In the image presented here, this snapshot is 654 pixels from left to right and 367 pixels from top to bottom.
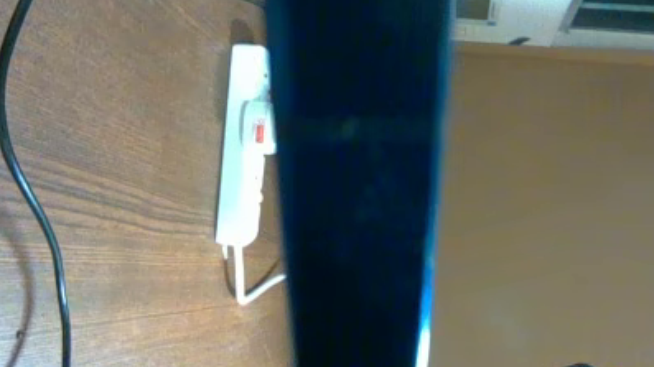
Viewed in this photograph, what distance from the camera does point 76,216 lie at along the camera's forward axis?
1.177ft

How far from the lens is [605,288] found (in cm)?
90.6

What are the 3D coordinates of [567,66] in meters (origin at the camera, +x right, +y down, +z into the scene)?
(0.439, -0.213, 0.946)

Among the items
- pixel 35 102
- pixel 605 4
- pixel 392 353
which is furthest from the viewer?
pixel 605 4

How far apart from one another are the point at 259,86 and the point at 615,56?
0.717 m

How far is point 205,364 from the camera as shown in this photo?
0.577 m

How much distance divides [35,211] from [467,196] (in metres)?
0.764

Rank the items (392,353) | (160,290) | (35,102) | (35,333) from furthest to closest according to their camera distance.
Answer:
(160,290)
(35,333)
(35,102)
(392,353)

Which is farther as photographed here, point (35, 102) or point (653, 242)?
point (653, 242)

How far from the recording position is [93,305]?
0.387m

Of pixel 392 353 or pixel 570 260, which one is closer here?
pixel 392 353

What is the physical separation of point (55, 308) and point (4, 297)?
4.3 centimetres

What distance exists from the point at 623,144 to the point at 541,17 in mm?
275

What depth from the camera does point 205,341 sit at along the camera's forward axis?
0.570 meters

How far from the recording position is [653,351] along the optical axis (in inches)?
34.84

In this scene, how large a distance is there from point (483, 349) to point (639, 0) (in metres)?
0.629

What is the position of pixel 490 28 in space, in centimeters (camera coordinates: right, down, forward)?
(28.2, -26.7, 90.5)

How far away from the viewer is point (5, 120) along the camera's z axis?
29.7cm

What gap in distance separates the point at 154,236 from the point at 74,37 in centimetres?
17.5

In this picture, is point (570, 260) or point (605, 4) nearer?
point (605, 4)

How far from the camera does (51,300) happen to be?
1.139 feet

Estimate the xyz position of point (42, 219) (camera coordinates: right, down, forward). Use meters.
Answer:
(-0.169, 0.022, 0.328)

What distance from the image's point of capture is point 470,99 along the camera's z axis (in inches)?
38.28
